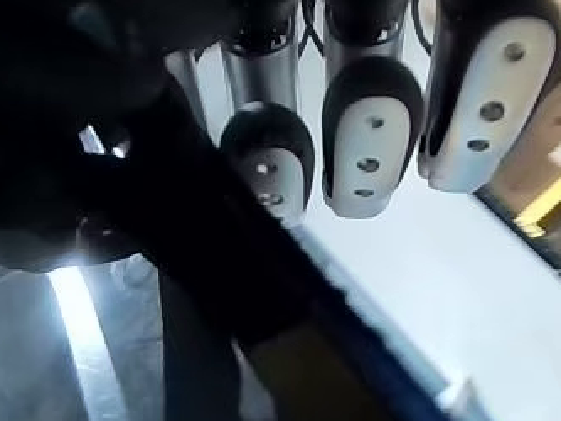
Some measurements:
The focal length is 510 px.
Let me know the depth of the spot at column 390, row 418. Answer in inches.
2.4 inches.
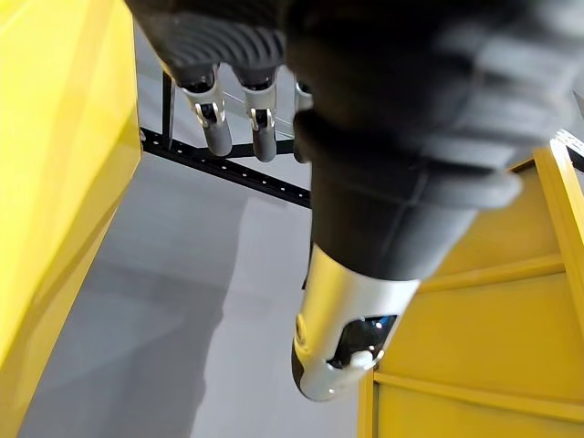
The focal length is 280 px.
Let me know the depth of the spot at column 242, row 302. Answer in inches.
33.5 inches.
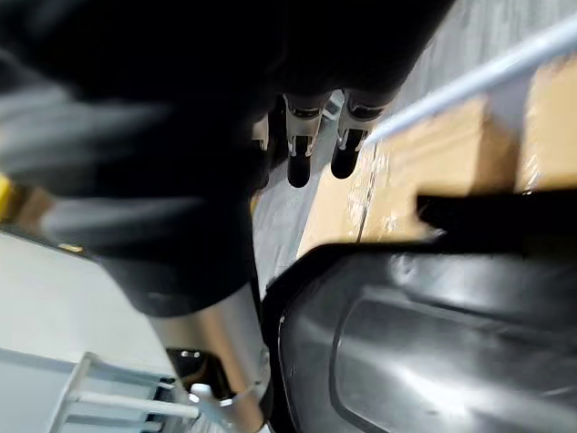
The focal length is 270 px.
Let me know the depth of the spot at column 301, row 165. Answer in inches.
5.8 inches.
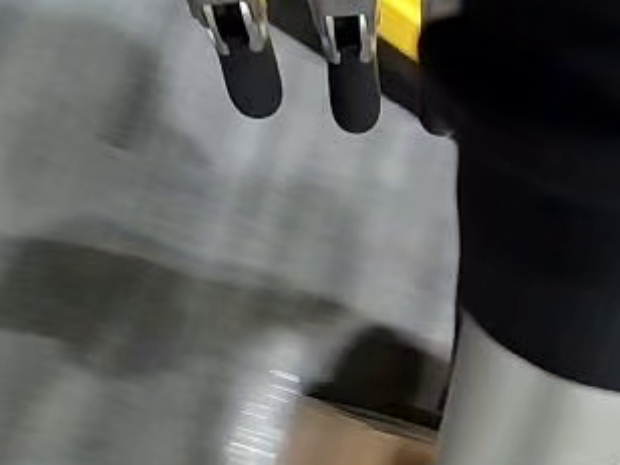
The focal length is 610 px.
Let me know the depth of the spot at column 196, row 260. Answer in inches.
23.9 inches.
